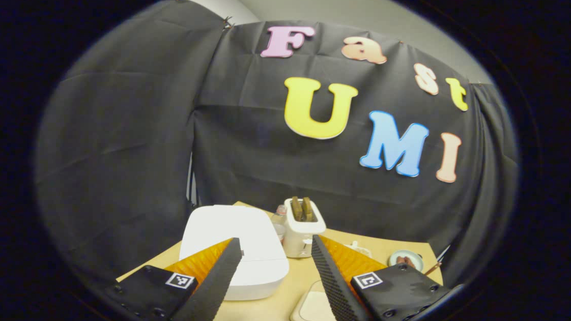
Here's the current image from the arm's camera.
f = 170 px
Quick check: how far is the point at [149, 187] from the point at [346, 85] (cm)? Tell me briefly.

Straight-line distance, the point at [149, 187] to the point at [346, 85]: 119.3 cm.

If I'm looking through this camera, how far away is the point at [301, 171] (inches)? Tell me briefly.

The camera is separated from the point at [301, 171] by 32.5 in.

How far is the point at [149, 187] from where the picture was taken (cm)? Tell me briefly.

In camera coordinates, the point at [149, 187] has a depth of 64.1 cm.

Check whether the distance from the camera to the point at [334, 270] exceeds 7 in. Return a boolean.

false

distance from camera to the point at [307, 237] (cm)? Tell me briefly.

The estimated depth of the point at [307, 237] from the camera is 47.7 cm.

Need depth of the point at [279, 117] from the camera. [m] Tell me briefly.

The point at [279, 117] lies at roughly 0.792 m from the camera.

